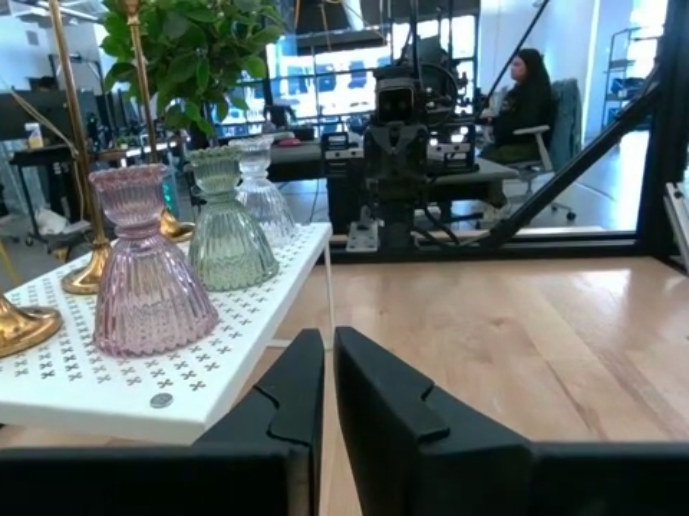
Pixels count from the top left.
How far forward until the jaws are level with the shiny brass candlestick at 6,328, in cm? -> 12.9 cm
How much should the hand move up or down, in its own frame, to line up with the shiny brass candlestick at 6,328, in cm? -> 6.5 cm down
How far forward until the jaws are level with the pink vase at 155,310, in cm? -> 11.5 cm
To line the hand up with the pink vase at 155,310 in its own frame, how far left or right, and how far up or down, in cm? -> 7.3 cm to the left, 4.7 cm down
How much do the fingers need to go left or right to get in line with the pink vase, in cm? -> 7.3 cm to the left
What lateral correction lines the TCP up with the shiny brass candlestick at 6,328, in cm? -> 16.0 cm to the left
